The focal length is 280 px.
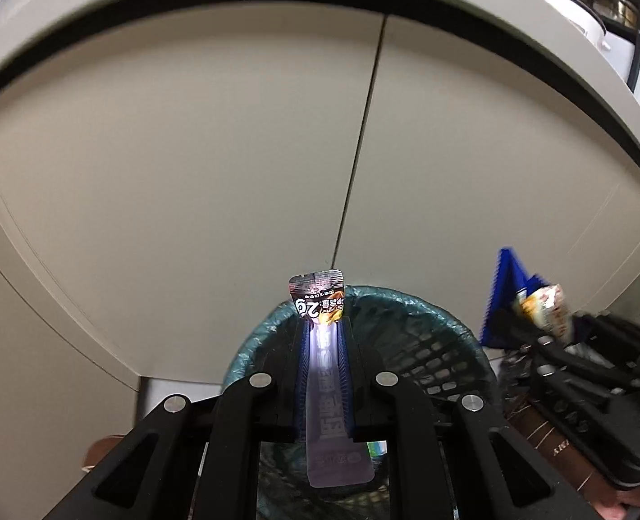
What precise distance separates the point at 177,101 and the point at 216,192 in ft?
0.26

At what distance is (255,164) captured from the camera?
0.19 metres

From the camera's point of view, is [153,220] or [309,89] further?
[153,220]

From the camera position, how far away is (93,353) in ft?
1.25

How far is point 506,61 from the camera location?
122 mm

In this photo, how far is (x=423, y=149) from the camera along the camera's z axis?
18.5 centimetres

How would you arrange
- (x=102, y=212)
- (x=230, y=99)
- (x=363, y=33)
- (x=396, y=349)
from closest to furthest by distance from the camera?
(x=363, y=33) → (x=230, y=99) → (x=102, y=212) → (x=396, y=349)

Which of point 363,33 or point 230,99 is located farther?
point 230,99

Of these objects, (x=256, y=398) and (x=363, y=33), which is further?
(x=363, y=33)

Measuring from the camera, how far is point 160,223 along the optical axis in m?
0.21

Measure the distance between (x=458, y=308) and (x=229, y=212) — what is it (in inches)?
13.25

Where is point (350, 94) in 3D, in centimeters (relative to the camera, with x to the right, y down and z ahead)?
(1.9, -10.5, 15.3)

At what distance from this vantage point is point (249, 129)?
165 mm

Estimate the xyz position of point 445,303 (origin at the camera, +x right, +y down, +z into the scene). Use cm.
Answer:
(17.3, 6.0, 35.3)

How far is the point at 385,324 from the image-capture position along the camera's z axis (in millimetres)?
329

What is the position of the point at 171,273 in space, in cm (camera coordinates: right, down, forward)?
(-15.8, 1.4, 26.6)

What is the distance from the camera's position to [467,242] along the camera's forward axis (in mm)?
263

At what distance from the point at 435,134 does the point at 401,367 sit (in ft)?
0.99

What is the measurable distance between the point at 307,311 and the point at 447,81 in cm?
17.0

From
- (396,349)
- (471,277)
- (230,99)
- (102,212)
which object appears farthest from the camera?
(396,349)

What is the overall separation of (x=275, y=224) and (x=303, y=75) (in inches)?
4.95

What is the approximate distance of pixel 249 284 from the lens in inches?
11.44

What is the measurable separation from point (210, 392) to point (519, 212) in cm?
66.4
